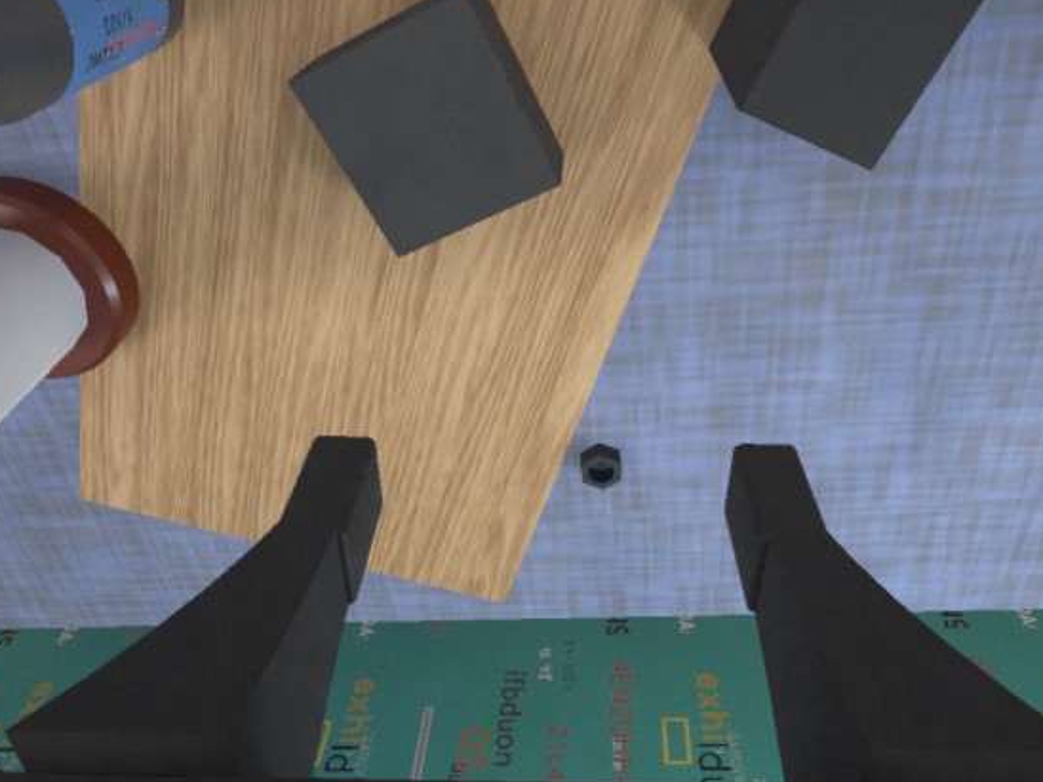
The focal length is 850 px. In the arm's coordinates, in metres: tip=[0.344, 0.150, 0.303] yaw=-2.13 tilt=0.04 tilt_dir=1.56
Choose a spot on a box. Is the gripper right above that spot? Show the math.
Box: pixel (432, 118)
Spot straight below the gripper: (580, 89)
Offset right in the picture ~ -0.051 m
Offset up in the picture ~ -0.002 m
Picture right, in the arm's axes = (cos(yaw), sin(yaw)) = (cos(-2.13), sin(-2.13)) = (-0.531, -0.848)
Picture up, in the arm's axes = (-sin(yaw), cos(yaw)) = (0.848, -0.531)
Move = offset right * picture right + offset up * picture up = -0.051 * (-0.531, -0.848) + (-0.002) * (0.848, -0.531) = (0.025, 0.044) m
Target = tip + move = (0.344, 0.150) + (0.025, 0.044) = (0.369, 0.194) m
Distance to move = sqrt(0.025**2 + 0.044**2) = 0.051 m
Lined up (within 0.02 m)? 0.051 >= 0.02, so no
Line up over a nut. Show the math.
Nut: pixel (606, 474)
Spot straight below the gripper: (580, 89)
Offset right in the picture ~ 0.020 m
Offset up in the picture ~ -0.186 m
Picture right, in the arm's axes = (cos(yaw), sin(yaw)) = (cos(-2.13), sin(-2.13)) = (-0.531, -0.848)
Picture up, in the arm's axes = (-sin(yaw), cos(yaw)) = (0.848, -0.531)
Move = offset right * picture right + offset up * picture up = 0.020 * (-0.531, -0.848) + (-0.186) * (0.848, -0.531) = (-0.168, 0.082) m
Target = tip + move = (0.344, 0.150) + (-0.168, 0.082) = (0.176, 0.232) m
Distance to move = sqrt((-0.168)**2 + 0.082**2) = 0.187 m
Lined up already (within 0.02 m)? 0.187 >= 0.02, so no
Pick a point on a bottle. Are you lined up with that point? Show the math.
Bottle: pixel (50, 14)
Spot straight below the gripper: (580, 89)
Offset right in the picture ~ -0.148 m
Offset up in the picture ~ 0.038 m
Picture right, in the arm's axes = (cos(yaw), sin(yaw)) = (cos(-2.13), sin(-2.13)) = (-0.531, -0.848)
Picture up, in the arm's axes = (-sin(yaw), cos(yaw)) = (0.848, -0.531)
Move = offset right * picture right + offset up * picture up = -0.148 * (-0.531, -0.848) + 0.038 * (0.848, -0.531) = (0.111, 0.105) m
Target = tip + move = (0.344, 0.150) + (0.111, 0.105) = (0.455, 0.255) m
Distance to move = sqrt(0.111**2 + 0.105**2) = 0.153 m
Lined up (within 0.02 m)? 0.153 >= 0.02, so no
